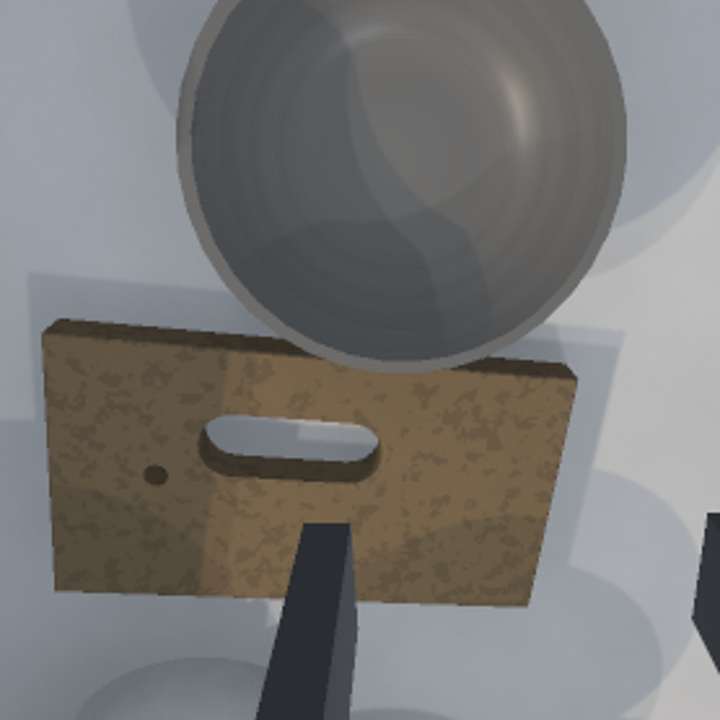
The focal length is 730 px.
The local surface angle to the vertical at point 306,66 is 58°.
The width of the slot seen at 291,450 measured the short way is 2 centimetres.
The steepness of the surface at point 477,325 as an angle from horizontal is 69°.
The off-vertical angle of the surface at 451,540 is 90°.
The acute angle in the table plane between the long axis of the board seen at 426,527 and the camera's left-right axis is 6°.
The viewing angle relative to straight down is 21°.
